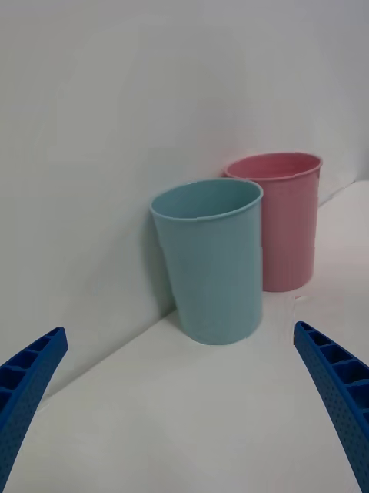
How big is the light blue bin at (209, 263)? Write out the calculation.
Physical size ≈ 27.0 cm
Edge pixels: (206, 180), (206, 344)
Size in pixels = 344 - 180 = 164 px
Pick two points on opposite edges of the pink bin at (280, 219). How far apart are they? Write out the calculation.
Physical size ≈ 25.8 cm
Edge pixels: (266, 153), (311, 276)
Size in pixels = sqrt((311 - 266)^2 + (276 - 153)^2) = 131 px
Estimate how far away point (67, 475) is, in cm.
34.9
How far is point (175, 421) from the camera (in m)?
0.385
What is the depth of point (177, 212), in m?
0.505
